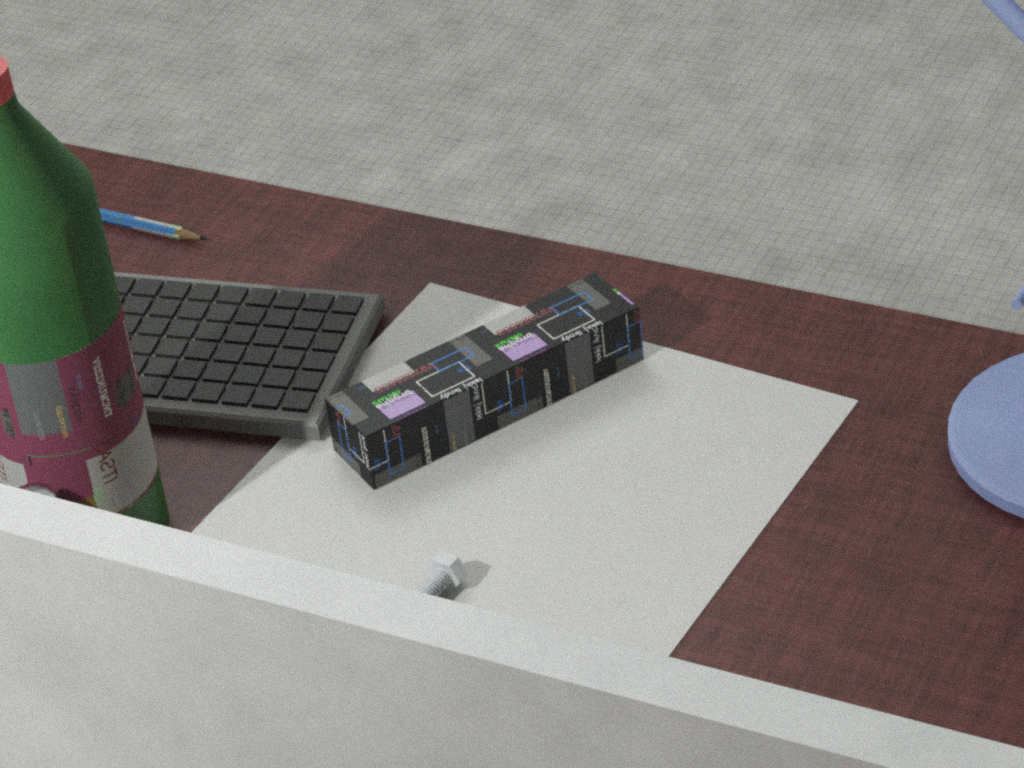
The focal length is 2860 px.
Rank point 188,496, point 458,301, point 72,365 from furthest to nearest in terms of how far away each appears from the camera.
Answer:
point 458,301 > point 188,496 > point 72,365

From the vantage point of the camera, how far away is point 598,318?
168.2 cm

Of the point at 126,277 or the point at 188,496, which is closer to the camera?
the point at 188,496

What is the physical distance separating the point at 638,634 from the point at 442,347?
0.241 metres

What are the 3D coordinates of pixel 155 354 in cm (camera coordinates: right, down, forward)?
(-21.7, -1.8, 173.7)

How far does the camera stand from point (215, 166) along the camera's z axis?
11.997 feet

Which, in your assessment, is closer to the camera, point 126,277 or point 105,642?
point 105,642

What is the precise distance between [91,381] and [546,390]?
28.7 cm

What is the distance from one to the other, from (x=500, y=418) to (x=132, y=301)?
0.266 metres

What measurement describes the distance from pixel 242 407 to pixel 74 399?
0.178 meters

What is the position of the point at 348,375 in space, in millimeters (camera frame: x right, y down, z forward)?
(-98, -5, 1718)

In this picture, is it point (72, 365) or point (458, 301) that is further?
point (458, 301)

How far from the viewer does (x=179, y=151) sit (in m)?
3.693

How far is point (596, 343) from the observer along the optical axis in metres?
1.682

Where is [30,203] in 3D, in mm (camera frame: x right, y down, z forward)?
(-246, -92, 1462)

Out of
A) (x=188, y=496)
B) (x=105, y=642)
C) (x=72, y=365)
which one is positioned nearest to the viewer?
(x=105, y=642)

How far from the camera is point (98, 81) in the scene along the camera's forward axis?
384.9 centimetres

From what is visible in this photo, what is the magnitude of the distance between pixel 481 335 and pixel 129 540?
77.1cm

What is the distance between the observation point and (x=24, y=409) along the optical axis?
5.021 feet

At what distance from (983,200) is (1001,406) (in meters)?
1.846

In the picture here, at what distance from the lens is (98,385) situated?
1535mm

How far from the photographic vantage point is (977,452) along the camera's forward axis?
159.6cm

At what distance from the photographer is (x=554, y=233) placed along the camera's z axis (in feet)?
11.374
